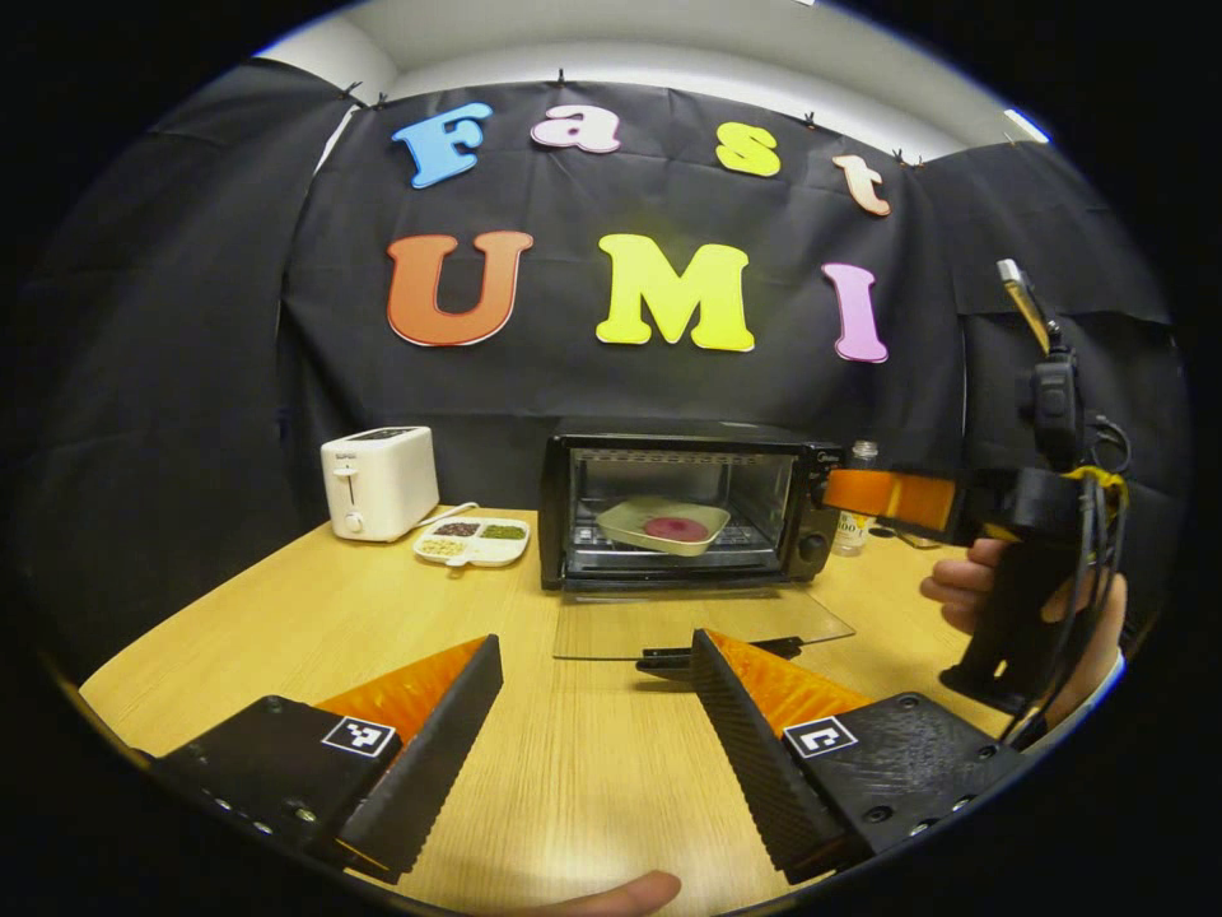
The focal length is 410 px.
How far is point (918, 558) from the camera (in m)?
0.47
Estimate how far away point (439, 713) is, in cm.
8.3
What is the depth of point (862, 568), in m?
0.46
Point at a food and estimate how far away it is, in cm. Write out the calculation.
Location: (666, 526)
Edge pixels: (645, 524), (709, 533)
Span in the image = sqrt((709 - 645)^2 + (533 - 524)^2) = 65 px
True span: about 7.7 cm
Distance from the camera = focal length * true span / span in the image = 410 * 7.7 / 65 = 48.6 cm
